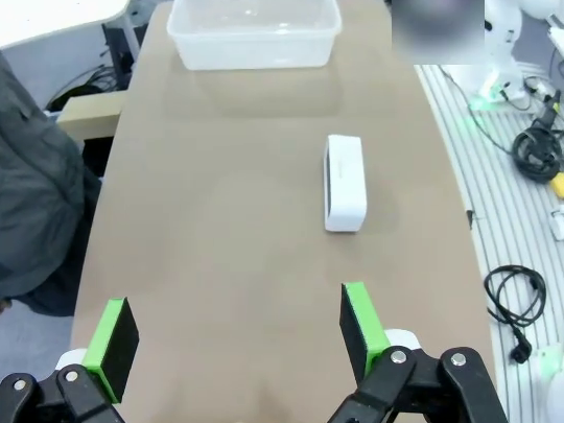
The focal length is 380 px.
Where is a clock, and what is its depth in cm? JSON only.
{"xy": [345, 183], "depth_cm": 49.6}
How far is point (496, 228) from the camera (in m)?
0.648
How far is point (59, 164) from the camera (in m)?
0.657
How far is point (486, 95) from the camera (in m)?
0.799
